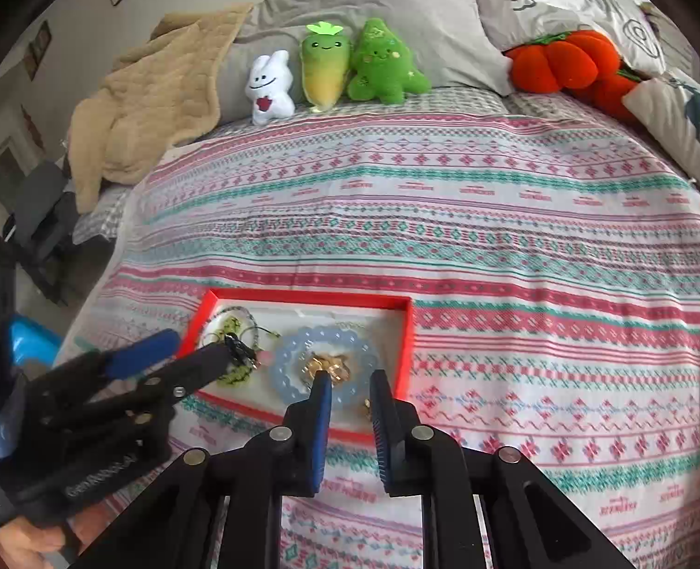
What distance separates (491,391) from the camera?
0.177 meters

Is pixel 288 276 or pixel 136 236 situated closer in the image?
pixel 288 276

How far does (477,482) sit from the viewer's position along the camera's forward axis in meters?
0.059

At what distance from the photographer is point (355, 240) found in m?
0.278

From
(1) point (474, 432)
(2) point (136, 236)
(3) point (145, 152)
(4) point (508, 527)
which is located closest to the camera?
(4) point (508, 527)

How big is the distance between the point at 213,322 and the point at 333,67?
54.9 cm

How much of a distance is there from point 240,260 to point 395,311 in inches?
7.99

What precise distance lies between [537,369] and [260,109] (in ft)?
2.257

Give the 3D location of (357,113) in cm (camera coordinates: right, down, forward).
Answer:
(1.4, -32.5, 47.4)

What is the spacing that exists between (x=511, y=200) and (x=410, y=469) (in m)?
0.306

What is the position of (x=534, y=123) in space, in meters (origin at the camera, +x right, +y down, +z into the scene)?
(0.259, -0.236, 0.297)

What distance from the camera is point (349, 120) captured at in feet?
1.312

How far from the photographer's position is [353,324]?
200 mm

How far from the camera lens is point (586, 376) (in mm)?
158

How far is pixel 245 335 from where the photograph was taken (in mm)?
219

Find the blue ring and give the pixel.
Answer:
[290, 350]

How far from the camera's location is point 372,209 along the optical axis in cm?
31.0

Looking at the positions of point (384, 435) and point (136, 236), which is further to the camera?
point (136, 236)
